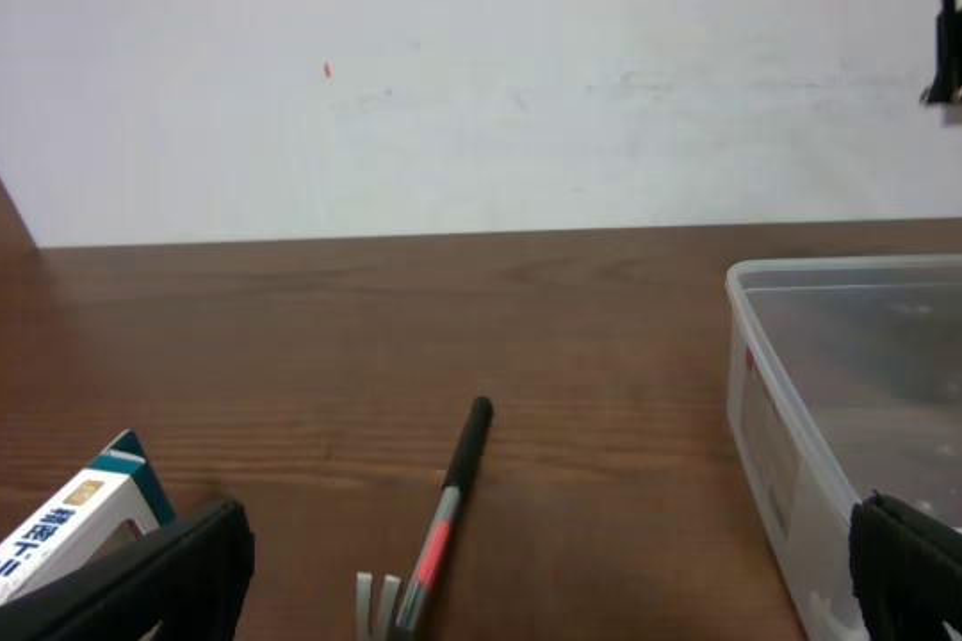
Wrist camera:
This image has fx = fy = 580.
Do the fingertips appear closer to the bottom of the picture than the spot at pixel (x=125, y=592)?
no
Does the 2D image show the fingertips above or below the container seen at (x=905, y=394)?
below
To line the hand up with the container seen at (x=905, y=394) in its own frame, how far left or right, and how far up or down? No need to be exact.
right 22 centimeters, down 13 centimeters
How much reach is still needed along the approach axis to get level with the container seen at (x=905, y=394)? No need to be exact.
24 centimeters
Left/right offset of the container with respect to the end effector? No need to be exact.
right 22 centimeters
